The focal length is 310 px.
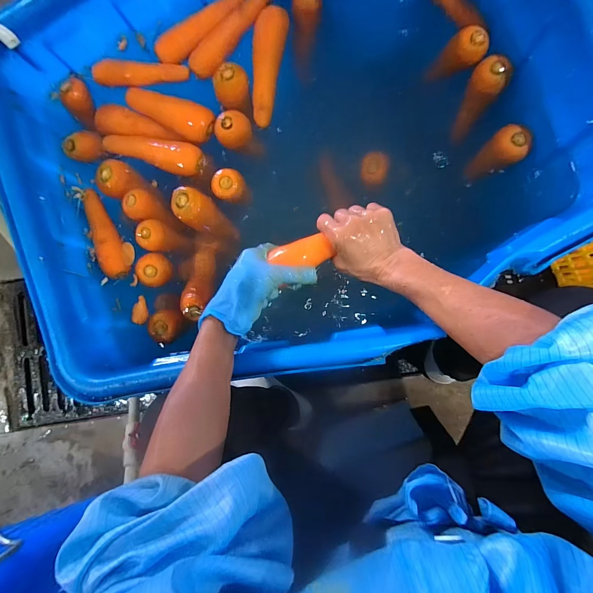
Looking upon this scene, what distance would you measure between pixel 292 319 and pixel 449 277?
7.93 inches

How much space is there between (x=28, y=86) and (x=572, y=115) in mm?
732

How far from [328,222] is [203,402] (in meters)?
0.24

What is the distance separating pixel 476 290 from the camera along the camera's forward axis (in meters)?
0.29

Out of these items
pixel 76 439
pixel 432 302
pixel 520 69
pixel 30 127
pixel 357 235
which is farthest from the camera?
pixel 76 439

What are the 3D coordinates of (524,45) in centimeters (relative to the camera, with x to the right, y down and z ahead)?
(28.6, -31.5, 38.3)

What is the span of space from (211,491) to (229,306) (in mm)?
164

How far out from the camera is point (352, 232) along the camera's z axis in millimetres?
346

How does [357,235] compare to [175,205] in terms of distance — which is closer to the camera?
[357,235]

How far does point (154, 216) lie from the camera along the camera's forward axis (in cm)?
46.0

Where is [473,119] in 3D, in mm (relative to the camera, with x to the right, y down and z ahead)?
(254, -254, 439)

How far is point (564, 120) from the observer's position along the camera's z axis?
0.36 meters

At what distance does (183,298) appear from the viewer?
0.45 m

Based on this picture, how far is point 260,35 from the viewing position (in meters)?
0.44

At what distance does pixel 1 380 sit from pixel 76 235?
73.2 cm

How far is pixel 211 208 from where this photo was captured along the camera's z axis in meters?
0.46

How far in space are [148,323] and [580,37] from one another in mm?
615

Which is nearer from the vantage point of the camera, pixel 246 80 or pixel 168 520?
pixel 168 520

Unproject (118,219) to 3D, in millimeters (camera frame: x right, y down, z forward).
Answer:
(-270, -116, 462)

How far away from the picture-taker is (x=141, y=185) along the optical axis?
1.503 feet

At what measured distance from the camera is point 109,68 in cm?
46.5

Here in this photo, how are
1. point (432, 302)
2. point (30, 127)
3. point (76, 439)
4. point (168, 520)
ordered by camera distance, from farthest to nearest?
point (76, 439), point (30, 127), point (432, 302), point (168, 520)

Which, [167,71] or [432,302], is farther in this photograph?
[167,71]
